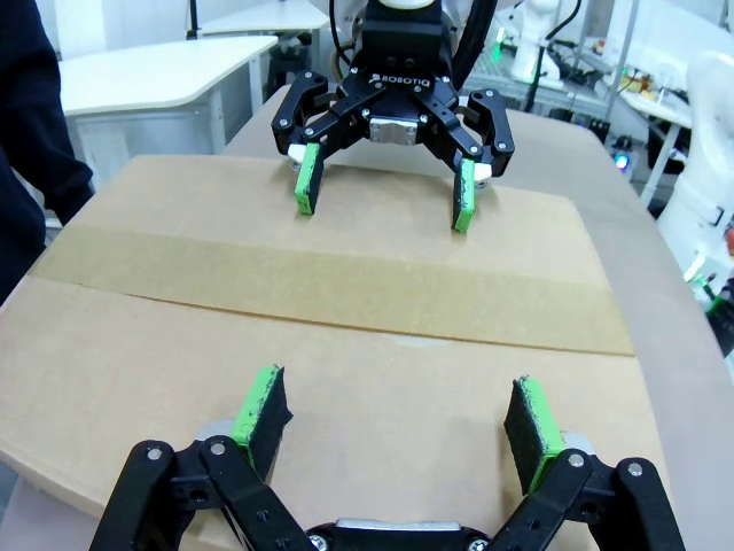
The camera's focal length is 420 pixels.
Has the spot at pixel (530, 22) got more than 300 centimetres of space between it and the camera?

no

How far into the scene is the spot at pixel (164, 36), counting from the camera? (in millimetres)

The distance from the camera to the spot at pixel (164, 36) is 1500 millimetres.

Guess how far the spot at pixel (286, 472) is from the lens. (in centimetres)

From where the picture was taken, the spot at pixel (286, 472) is about 12.7 centimetres away.

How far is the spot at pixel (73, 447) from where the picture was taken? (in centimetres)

The camera sees the spot at pixel (73, 447) at a depth of 12.1 centimetres.

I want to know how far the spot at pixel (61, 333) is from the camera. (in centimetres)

The depth of the spot at pixel (61, 333) is 15.8 centimetres.

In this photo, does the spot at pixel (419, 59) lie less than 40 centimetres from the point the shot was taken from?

yes

